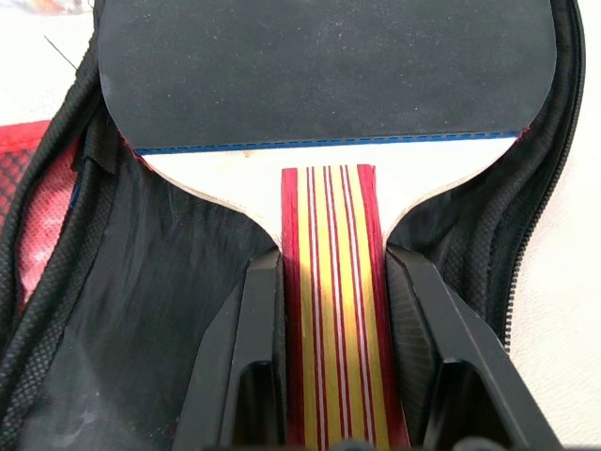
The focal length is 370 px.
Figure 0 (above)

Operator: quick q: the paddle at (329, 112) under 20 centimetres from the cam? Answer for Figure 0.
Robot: Yes.
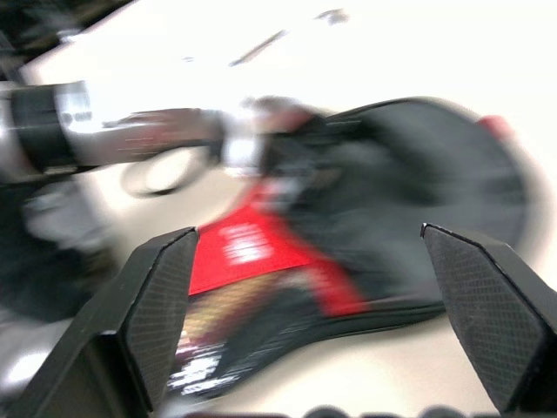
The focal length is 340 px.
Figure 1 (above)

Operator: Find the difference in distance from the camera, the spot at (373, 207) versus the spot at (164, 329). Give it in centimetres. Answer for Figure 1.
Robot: About 16.4 centimetres.
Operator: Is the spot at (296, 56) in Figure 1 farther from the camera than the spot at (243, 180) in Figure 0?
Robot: Yes.
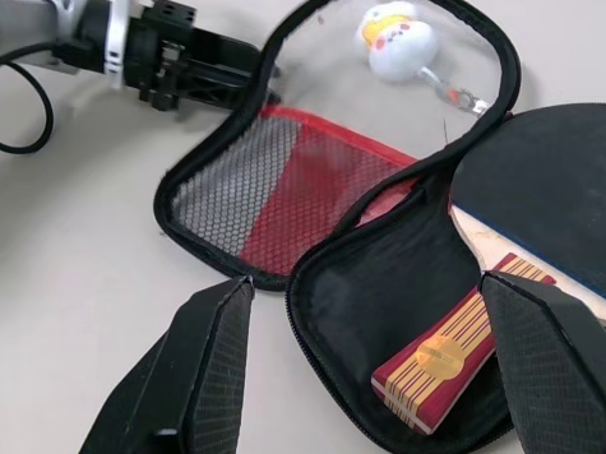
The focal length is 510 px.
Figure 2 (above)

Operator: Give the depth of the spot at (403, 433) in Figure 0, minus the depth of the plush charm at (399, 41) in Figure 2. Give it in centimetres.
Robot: -28.7 centimetres.
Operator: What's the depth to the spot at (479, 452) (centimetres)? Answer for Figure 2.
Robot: About 20.8 centimetres.
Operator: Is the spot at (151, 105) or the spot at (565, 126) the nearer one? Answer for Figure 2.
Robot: The spot at (565, 126).
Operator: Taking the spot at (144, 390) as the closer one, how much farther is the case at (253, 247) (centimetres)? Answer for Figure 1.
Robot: About 17.8 centimetres.
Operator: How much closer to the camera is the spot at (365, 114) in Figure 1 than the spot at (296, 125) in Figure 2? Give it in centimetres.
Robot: 6.1 centimetres.
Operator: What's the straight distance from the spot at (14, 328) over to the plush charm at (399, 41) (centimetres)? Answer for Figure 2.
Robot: About 30.7 centimetres.
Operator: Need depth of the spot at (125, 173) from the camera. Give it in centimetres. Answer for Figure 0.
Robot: About 12.7 centimetres.
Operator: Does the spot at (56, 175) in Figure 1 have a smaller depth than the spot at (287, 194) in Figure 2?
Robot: Yes.
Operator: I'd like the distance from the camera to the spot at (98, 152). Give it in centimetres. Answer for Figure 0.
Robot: About 12.4 centimetres.
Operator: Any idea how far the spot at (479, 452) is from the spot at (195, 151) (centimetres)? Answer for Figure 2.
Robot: About 23.7 centimetres.
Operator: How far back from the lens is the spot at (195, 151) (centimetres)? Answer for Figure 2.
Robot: About 32.9 centimetres.
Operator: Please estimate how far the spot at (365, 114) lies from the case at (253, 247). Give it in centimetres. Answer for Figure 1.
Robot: About 14.2 centimetres.
